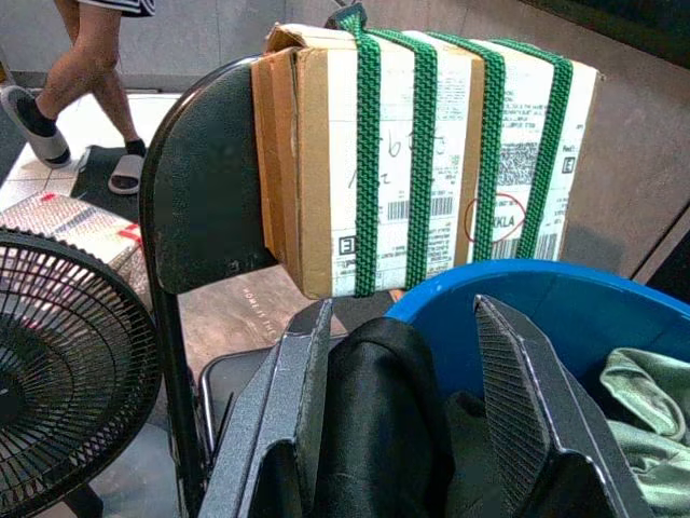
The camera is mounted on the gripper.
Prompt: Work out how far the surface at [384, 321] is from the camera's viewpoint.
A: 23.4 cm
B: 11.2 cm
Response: A: 23.4 cm

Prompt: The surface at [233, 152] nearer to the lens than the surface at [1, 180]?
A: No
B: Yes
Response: B: Yes

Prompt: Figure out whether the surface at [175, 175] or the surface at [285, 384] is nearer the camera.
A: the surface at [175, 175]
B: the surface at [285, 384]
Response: B: the surface at [285, 384]

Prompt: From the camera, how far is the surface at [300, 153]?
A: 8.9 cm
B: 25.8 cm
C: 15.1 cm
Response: B: 25.8 cm

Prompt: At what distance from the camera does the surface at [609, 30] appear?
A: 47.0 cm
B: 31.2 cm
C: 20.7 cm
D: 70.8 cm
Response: A: 47.0 cm

